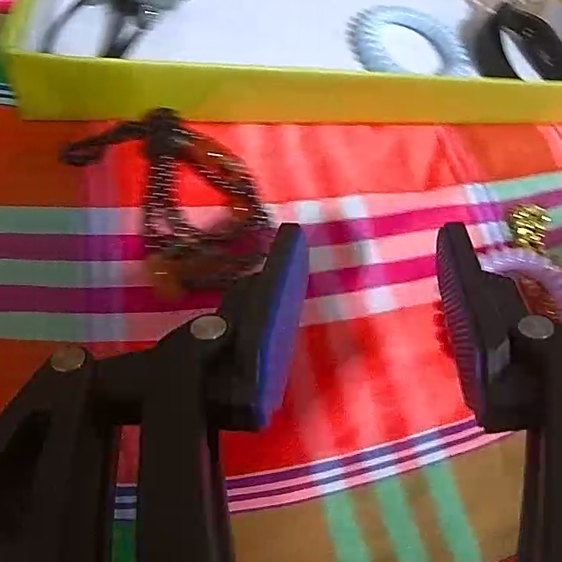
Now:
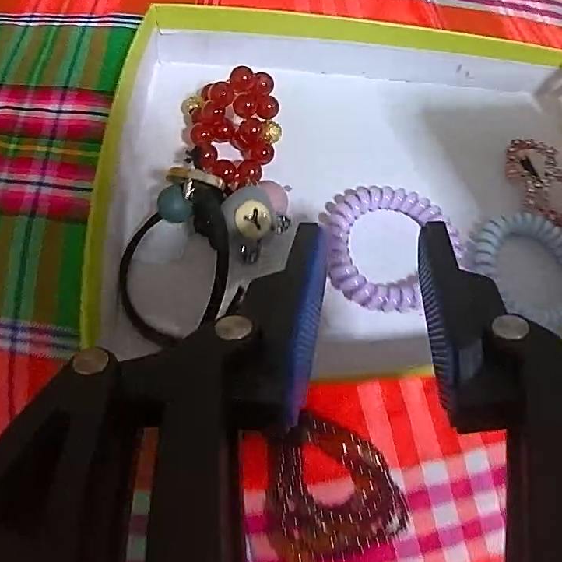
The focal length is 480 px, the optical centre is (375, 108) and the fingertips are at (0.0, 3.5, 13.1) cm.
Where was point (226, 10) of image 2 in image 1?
out of view
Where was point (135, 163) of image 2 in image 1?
out of view
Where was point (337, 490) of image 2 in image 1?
[206, 215]
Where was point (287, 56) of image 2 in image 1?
out of view
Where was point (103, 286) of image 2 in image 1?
[31, 41]
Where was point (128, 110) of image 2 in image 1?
out of view
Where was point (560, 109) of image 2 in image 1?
out of view
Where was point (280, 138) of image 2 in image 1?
out of view
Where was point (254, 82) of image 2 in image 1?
out of view
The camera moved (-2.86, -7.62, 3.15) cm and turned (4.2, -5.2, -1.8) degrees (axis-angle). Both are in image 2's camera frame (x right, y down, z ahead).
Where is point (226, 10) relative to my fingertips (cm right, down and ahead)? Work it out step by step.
Match in image 1: out of view, so can't triangulate
Depth by eye ≈ 20.3 cm
Right of the camera ≈ -6.6 cm
Down from the camera ≈ -4.3 cm
From the fingertips = (right, down, depth) - fingertips = (-6.6, -4.3, 20.3) - (0.0, 3.5, 13.1) = (-6.6, -7.8, 7.2) cm
Would closing now pinch that exact spot? no
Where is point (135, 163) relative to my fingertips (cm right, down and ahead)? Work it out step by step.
Match in image 1: out of view, so can't triangulate
Depth by eye ≈ 17.1 cm
Right of the camera ≈ -9.4 cm
Down from the camera ≈ 2.2 cm
From the fingertips = (right, down, depth) - fingertips = (-9.4, 2.2, 17.1) - (0.0, 3.5, 13.1) = (-9.4, -1.3, 4.0) cm
Would closing now pinch that exact spot? no
